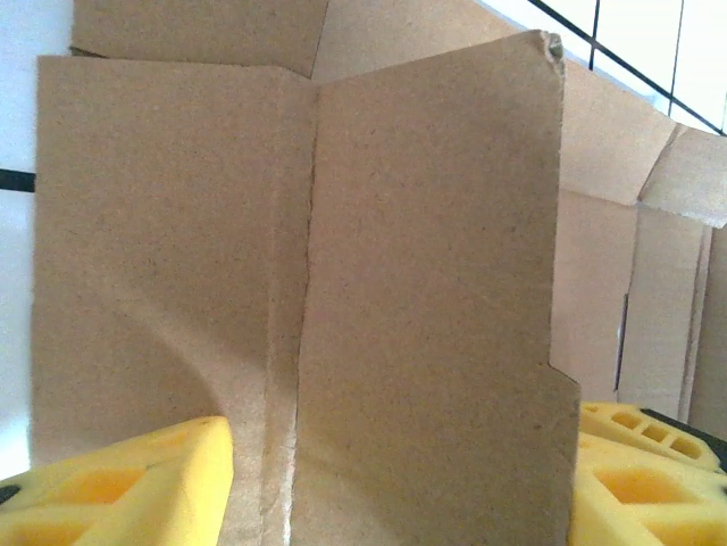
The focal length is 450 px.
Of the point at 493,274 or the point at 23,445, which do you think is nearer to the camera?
the point at 493,274

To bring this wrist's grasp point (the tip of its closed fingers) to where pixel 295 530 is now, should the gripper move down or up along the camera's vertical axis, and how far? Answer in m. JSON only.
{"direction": "down", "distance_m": 0.021}

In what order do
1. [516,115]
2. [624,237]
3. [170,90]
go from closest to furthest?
1. [516,115]
2. [170,90]
3. [624,237]

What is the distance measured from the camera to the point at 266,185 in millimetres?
87

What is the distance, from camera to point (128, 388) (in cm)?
9.3

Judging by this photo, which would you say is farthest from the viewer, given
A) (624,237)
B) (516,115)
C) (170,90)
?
(624,237)

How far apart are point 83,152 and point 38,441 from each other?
6.2 centimetres

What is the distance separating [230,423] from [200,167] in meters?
0.05

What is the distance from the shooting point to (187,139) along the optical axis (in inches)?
3.46

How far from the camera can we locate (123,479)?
7.2cm

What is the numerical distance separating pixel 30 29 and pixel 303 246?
0.07 meters

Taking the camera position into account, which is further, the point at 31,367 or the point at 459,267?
the point at 31,367

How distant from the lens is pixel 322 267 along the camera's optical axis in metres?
0.09

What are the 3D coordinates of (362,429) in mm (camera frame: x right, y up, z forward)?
(0, -29, 84)

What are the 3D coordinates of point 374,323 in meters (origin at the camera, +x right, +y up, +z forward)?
(0.002, -0.009, 0.082)

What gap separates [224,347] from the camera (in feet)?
0.30

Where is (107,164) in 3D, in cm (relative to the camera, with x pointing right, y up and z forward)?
(-5.1, 2.2, 8.9)

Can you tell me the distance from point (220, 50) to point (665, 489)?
0.394 ft

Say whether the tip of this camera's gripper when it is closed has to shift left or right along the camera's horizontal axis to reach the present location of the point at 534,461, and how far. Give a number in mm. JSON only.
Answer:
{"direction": "right", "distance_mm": 24}

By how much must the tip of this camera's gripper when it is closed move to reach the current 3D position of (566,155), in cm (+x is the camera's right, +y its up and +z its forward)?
(9.1, 8.8, 10.8)

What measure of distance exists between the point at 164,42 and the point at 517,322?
0.10 meters

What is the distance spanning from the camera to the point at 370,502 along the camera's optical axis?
83mm

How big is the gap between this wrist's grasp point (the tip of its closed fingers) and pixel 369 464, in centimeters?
1.1

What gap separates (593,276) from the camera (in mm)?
236

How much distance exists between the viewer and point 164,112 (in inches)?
3.47

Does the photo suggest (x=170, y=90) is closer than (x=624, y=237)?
Yes

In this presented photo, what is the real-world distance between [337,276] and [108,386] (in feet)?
0.18
